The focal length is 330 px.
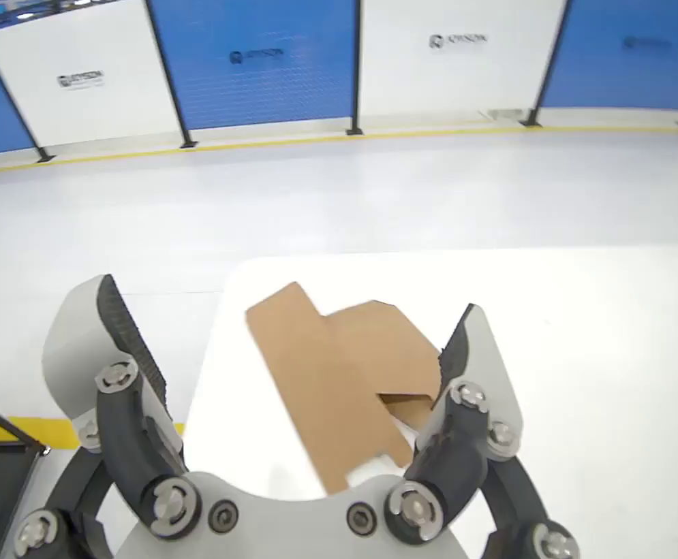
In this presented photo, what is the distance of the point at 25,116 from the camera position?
2181 mm

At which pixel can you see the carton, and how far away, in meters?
[334,385], 0.332 meters

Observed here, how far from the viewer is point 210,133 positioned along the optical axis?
2549 millimetres

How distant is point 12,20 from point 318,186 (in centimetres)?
251.9

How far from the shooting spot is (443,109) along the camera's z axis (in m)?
2.461

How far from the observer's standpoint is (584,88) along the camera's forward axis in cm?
243.9

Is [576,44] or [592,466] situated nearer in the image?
[592,466]

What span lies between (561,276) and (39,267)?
203.2cm

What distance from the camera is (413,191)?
200.0 cm

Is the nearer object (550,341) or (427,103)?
(550,341)

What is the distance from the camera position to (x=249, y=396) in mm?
318

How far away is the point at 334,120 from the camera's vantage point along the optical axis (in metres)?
2.574

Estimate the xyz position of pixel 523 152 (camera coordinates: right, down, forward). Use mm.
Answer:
(1253, -864, 2400)

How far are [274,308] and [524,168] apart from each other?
2.319 meters

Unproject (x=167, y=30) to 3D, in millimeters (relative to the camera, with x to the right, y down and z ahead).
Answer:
(-1151, -1701, 2047)

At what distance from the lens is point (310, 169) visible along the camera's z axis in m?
2.247

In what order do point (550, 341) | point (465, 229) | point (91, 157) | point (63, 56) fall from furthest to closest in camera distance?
point (91, 157) > point (63, 56) > point (465, 229) > point (550, 341)

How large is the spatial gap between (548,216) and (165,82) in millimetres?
2654
